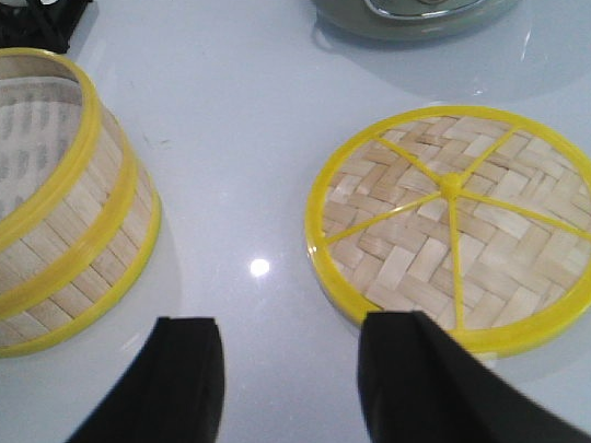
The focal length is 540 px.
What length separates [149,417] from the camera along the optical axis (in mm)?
80

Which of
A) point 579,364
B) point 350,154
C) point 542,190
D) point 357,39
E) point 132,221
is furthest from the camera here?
point 357,39

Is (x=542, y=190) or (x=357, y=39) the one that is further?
(x=357, y=39)

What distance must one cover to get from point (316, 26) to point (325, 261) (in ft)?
1.03

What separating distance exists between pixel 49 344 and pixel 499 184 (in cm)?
35.5

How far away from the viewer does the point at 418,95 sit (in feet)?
1.67

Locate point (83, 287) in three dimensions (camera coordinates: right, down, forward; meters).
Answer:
(-0.156, 0.048, 0.395)

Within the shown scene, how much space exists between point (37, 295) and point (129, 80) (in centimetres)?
30.7

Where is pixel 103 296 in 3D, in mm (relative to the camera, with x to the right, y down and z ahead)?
(-148, 58, 415)

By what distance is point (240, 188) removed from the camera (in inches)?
18.84

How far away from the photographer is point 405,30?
0.51 meters

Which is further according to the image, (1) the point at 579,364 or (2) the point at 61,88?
(2) the point at 61,88

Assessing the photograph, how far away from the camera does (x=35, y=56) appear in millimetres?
432

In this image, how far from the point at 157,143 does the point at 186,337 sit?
45.6 cm

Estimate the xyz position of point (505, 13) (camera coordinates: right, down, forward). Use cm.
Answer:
(21.3, -21.1, 55.4)

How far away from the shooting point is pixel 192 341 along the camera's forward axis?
99 millimetres

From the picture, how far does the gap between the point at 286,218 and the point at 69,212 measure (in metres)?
0.17

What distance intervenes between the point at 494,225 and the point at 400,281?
2.95 inches

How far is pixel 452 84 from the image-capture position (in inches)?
20.04

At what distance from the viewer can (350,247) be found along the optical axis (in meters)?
0.40

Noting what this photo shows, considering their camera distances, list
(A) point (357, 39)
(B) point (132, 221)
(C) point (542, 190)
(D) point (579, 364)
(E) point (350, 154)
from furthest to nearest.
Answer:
(A) point (357, 39) → (E) point (350, 154) → (B) point (132, 221) → (C) point (542, 190) → (D) point (579, 364)

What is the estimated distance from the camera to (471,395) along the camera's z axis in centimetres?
8.1

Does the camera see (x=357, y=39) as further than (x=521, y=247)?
Yes
